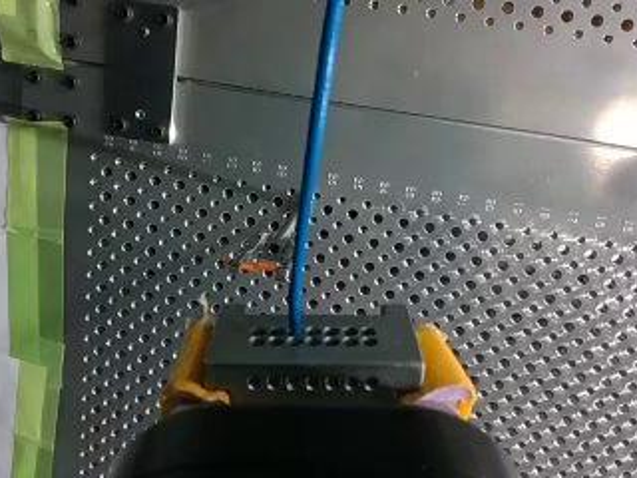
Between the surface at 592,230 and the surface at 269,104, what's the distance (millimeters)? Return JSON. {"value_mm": 257}
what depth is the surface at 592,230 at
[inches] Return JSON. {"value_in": 17.8}
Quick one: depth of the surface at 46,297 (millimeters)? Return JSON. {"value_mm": 516}
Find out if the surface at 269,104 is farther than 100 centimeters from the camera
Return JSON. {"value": false}
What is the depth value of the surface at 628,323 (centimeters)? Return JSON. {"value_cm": 46.7}
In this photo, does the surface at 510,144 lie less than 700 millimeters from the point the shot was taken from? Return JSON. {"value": true}
